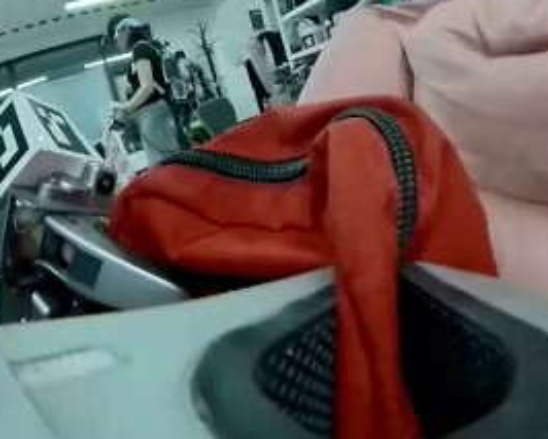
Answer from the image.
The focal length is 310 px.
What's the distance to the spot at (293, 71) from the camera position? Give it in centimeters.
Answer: Roughly 316.7 cm
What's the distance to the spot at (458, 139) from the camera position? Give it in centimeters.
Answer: Roughly 25.4 cm
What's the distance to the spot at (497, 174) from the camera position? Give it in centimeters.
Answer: Roughly 23.6 cm
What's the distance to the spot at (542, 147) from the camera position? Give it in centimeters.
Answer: Roughly 18.0 cm
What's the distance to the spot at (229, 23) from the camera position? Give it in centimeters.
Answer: Roughly 549.4 cm
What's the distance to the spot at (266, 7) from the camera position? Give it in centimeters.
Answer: Roughly 565.9 cm
